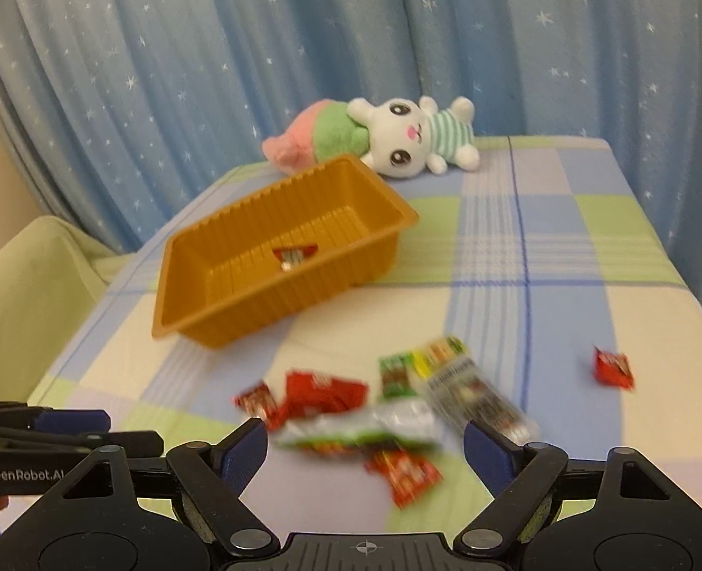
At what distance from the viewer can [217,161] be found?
97.5 centimetres

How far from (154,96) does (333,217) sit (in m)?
0.741

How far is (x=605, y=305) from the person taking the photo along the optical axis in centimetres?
29.3

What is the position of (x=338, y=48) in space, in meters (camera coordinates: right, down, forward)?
(-0.031, -0.517, 0.750)

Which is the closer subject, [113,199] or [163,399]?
[163,399]

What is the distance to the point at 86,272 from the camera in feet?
4.031

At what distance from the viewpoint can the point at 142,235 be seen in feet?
4.164

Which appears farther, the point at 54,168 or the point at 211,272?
the point at 54,168

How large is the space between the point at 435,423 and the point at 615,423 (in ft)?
0.429

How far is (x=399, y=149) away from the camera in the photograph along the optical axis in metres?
0.539

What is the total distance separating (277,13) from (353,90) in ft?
0.808

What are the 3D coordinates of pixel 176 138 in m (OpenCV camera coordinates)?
(-0.475, -0.412, 0.955)

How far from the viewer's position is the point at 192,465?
0.078 meters

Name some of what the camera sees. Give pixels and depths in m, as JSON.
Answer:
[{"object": "single red candy", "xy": [612, 366], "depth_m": 0.232}, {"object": "blue starred curtain", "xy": [367, 44], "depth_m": 0.616}, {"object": "orange plastic tray", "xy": [282, 303], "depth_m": 0.380}]

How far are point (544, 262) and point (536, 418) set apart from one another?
0.573ft

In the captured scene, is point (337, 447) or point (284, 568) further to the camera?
point (337, 447)

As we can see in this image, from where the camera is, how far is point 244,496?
254 millimetres

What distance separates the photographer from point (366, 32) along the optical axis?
60.1 cm
